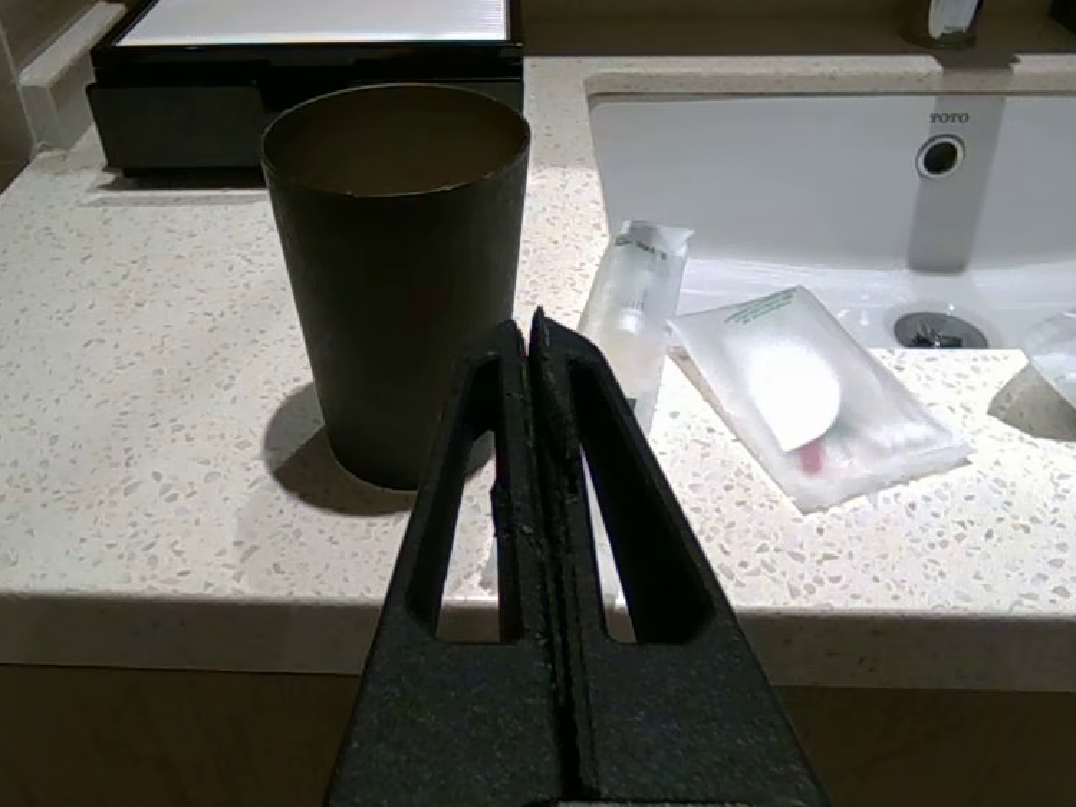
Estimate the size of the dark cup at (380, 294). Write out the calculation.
Physical span: about 12.9 cm
Opposite edges: (362, 479), (401, 85)
Span in the image = sqrt((401 - 362)^2 + (479 - 85)^2) = 396 px
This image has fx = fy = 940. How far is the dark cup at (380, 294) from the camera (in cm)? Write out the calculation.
Distance = focal length * physical span / span in the image = 940 * 12.9 / 396 = 30.6 cm
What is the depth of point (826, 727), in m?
0.32
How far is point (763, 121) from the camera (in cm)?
62.9
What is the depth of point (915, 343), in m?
0.63
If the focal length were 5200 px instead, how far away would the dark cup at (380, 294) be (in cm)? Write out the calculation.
Distance = focal length * physical span / span in the image = 5200 * 12.9 / 396 = 169.4 cm
